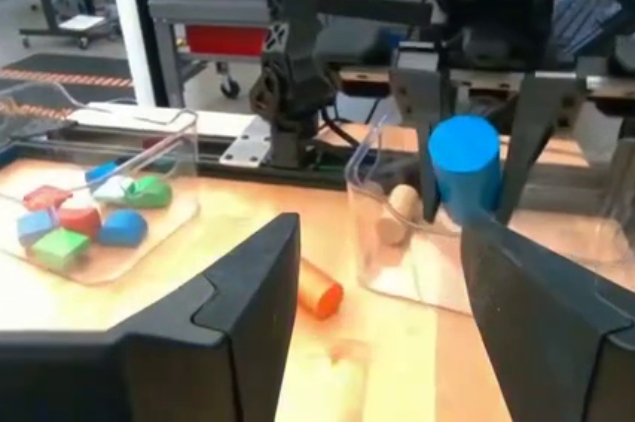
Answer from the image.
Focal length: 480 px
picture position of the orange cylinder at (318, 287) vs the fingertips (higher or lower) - lower
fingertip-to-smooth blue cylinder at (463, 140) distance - 123 mm
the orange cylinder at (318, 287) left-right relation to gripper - left
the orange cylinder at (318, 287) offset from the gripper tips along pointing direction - 228 mm
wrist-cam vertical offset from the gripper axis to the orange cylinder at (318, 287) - down: 171 mm
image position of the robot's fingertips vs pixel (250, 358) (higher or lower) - higher
